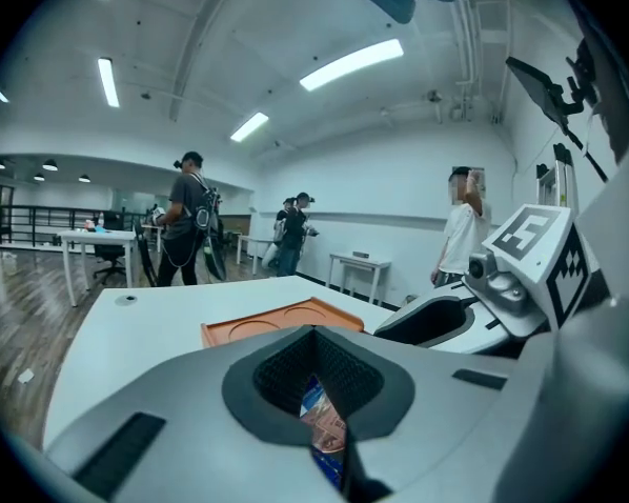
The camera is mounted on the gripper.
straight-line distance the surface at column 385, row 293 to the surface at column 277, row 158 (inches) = 165.2
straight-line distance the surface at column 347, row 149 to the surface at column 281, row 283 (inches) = 117.5
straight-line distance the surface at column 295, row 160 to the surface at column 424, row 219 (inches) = 122.1
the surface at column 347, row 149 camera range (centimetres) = 268.1
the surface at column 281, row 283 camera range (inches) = 26.5
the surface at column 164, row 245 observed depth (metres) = 1.022
